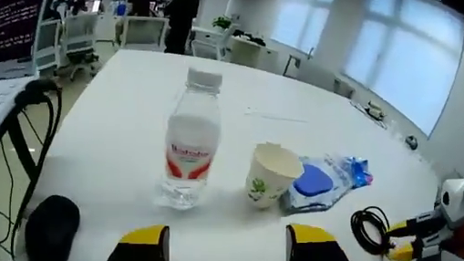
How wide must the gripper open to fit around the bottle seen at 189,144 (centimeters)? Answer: approx. 5.2cm
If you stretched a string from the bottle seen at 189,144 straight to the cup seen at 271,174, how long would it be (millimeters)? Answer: approx. 112mm
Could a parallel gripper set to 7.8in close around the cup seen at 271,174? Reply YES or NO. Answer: YES
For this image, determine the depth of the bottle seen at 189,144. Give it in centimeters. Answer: approx. 17.3cm
